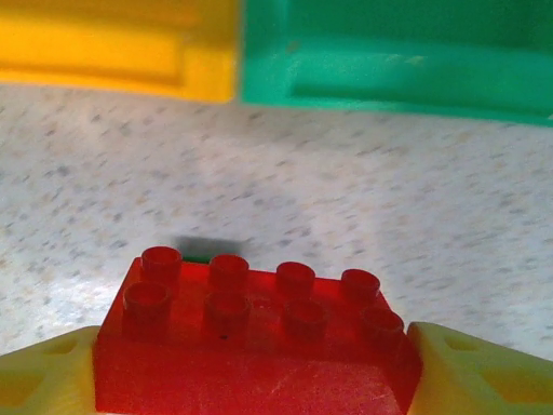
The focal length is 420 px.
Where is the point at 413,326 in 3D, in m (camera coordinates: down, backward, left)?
(0.025, -0.090, -0.028)

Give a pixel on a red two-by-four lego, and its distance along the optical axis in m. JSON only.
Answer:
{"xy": [251, 350], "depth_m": 0.081}

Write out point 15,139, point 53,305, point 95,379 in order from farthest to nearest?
point 53,305 > point 15,139 > point 95,379

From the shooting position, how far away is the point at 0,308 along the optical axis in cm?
18.5

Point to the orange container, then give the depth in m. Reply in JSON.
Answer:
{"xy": [67, 41], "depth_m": 0.119}

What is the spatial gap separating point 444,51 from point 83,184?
0.467 ft

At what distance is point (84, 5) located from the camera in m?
0.15

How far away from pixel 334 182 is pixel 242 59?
74mm

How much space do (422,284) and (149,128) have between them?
0.443 feet

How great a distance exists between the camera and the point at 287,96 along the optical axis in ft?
0.43

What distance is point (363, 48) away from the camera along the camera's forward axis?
12.1 cm

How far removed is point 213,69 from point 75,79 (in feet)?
0.15

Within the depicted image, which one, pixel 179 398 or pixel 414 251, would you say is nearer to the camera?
pixel 179 398

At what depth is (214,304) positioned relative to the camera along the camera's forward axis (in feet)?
0.28

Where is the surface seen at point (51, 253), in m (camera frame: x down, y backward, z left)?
(0.020, -0.179, 0.098)

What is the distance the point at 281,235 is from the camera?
18.2 centimetres

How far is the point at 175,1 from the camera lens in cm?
14.8

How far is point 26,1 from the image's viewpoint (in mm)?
147

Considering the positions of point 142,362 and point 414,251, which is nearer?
point 142,362
